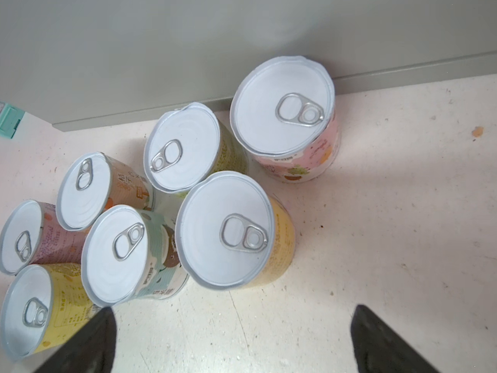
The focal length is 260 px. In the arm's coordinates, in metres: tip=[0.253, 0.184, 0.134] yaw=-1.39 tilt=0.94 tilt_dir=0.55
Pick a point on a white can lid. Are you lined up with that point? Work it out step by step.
White can lid: pixel (281, 113)
Going straight down, the gripper lands at: (298, 301)
Offset right in the image ≈ 0.014 m (measured in the arm's xy plane; from this camera angle, the point appears left of the landing spot)
Offset up in the image ≈ 0.115 m
Image right, in the arm's axes = (cos(yaw), sin(yaw)) = (cos(-1.39), sin(-1.39)) = (0.180, -0.984)
Image up, in the arm's axes = (-sin(yaw), cos(yaw)) = (0.984, 0.180)
Move = offset right · image right + offset up · image up = 0.014 · (0.180, -0.984) + 0.115 · (0.984, 0.180) = (0.116, 0.007) m
Goal = tip + move = (0.253, 0.184) + (0.116, 0.007) = (0.369, 0.191) m
Distance to move = √(0.116² + 0.007²) = 0.116 m
Lined up (within 0.02 m)? 0.116 ≥ 0.02, so no
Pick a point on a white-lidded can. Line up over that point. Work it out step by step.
White-lidded can: pixel (130, 265)
Going straight down, the gripper lands at: (298, 301)
Offset right in the image ≈ -0.114 m
Offset up in the image ≈ 0.025 m
Image right, in the arm's axes = (cos(yaw), sin(yaw)) = (cos(-1.39), sin(-1.39)) = (0.180, -0.984)
Image up, in the arm's axes = (-sin(yaw), cos(yaw)) = (0.984, 0.180)
Move = offset right · image right + offset up · image up = -0.114 · (0.180, -0.984) + 0.025 · (0.984, 0.180) = (0.004, 0.117) m
Goal = tip + move = (0.253, 0.184) + (0.004, 0.117) = (0.257, 0.301) m
Distance to move = √(0.004² + 0.117²) = 0.117 m
Lined up before the move (within 0.02 m)? 0.117 ≥ 0.02, so no
